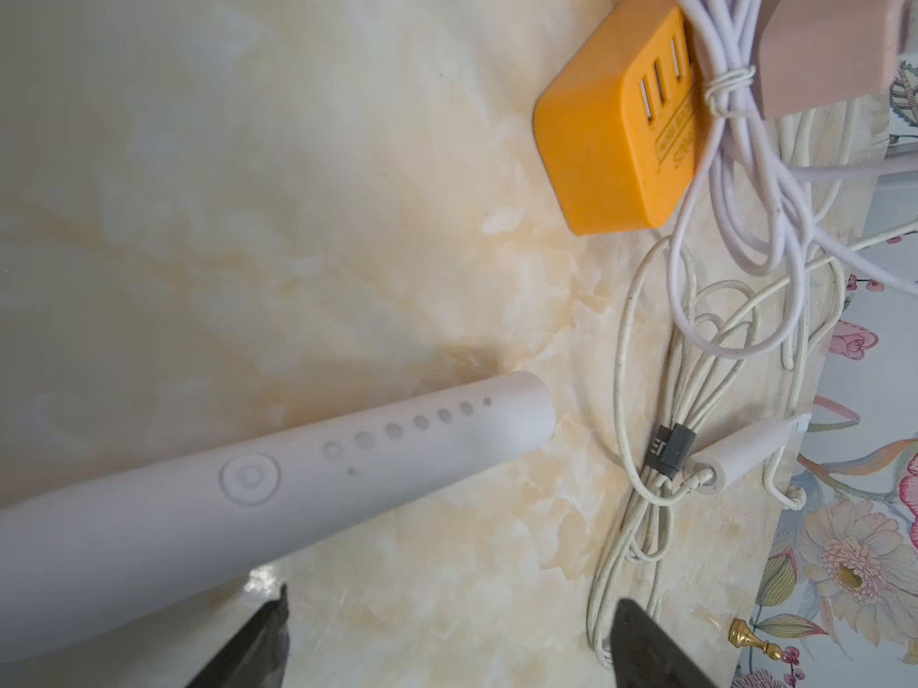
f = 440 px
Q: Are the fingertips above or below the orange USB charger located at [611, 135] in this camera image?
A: below
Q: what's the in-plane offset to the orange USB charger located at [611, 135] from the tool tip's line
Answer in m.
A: right: 0.046 m, up: 0.090 m
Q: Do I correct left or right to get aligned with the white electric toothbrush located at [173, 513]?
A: left
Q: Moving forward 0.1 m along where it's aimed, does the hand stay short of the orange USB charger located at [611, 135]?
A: no
